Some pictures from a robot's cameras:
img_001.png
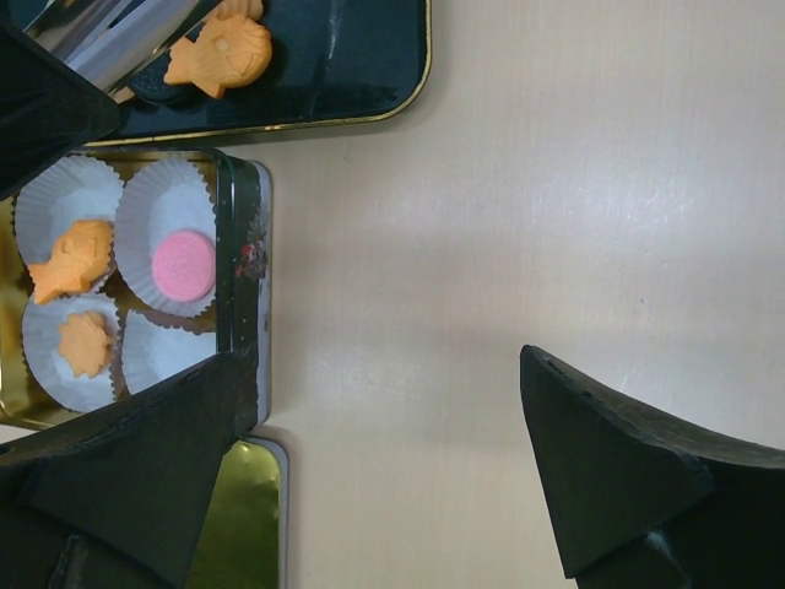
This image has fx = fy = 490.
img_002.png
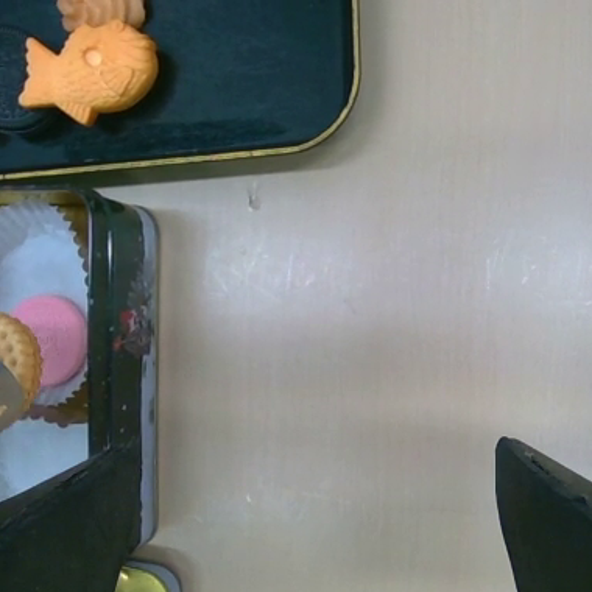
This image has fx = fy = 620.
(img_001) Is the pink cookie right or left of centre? left
